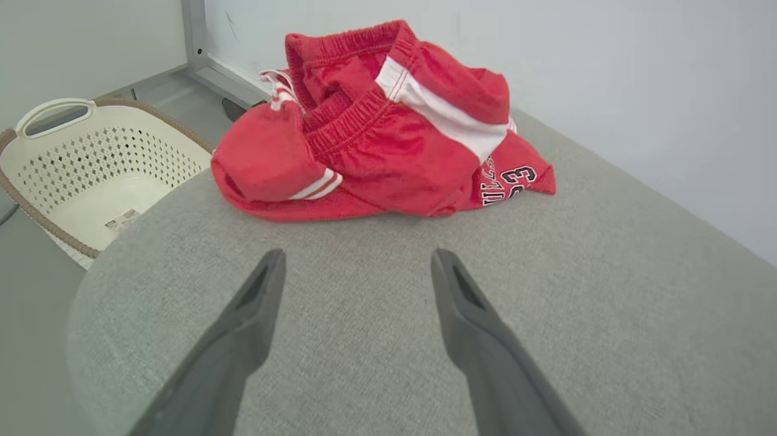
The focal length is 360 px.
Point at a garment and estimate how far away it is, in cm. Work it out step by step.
Position in the image: (385, 137)
Opposite edges: (377, 25), (385, 212)
Size in the image = sqrt((385 - 377)^2 + (212 - 25)^2) = 187 px
Physical size ≈ 11.2 cm
Depth = focal length * physical size / size in the image = 360 * 11.2 / 187 = 21.6 cm
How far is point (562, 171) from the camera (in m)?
0.345
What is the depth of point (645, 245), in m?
0.304
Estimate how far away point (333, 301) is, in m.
0.223
